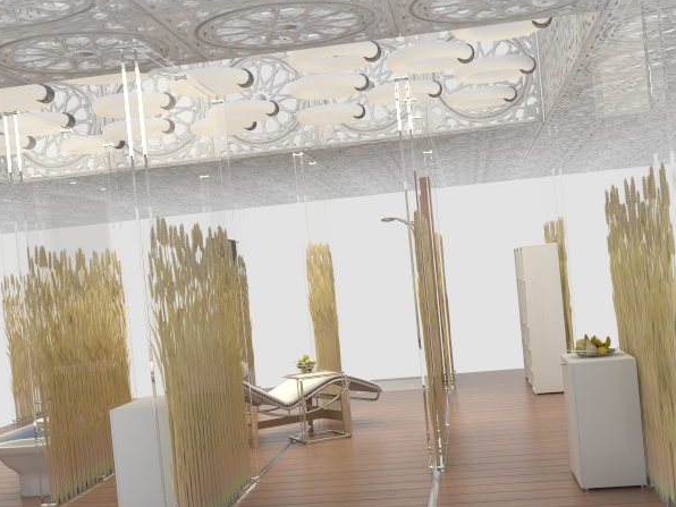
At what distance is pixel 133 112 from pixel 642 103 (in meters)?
2.50

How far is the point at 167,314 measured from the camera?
509cm

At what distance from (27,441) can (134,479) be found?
2238 millimetres

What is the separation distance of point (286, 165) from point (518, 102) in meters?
3.06

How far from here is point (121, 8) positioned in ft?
16.9

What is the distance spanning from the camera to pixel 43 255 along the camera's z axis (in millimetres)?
6662

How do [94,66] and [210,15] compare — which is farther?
[94,66]

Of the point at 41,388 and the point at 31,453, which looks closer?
the point at 41,388

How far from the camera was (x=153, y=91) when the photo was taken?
207 inches

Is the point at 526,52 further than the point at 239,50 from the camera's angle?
Yes

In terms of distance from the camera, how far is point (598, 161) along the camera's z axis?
16226mm

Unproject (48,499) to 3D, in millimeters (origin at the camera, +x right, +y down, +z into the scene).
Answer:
(-1901, 1613, 6495)

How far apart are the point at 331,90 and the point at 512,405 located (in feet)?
11.1

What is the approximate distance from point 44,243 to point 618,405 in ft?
12.5

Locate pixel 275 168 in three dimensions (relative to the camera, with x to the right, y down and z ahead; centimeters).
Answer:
(-80, -108, 1284)

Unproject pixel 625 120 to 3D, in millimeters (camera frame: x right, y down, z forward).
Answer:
(1513, -697, 5368)

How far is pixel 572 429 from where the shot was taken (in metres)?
5.91

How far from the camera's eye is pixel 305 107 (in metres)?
11.4

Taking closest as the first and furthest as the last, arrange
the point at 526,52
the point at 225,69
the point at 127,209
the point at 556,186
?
the point at 225,69 → the point at 556,186 → the point at 526,52 → the point at 127,209

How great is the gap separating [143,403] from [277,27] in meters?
2.28

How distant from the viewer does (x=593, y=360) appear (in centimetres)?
573

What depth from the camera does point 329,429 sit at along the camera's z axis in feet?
29.1

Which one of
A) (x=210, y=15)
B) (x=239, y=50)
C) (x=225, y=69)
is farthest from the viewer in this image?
(x=225, y=69)
